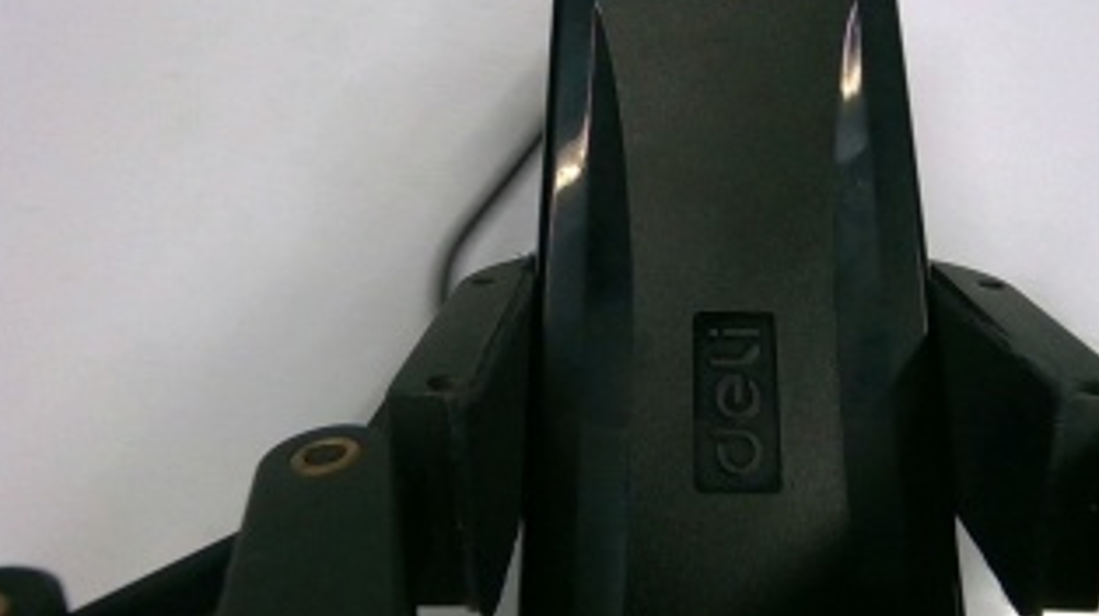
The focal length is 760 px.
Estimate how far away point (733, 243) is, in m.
0.084
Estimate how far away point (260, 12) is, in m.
0.152
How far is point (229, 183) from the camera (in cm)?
14.1
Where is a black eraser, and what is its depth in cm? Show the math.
Location: (733, 323)
Edge pixels: (540, 327), (925, 327)
Apparent span = 925 - 540 = 385 px
Physical span ≈ 4.2 cm
Depth = focal length × physical span / apparent span = 760 × 4.2 / 385 = 8.3 cm
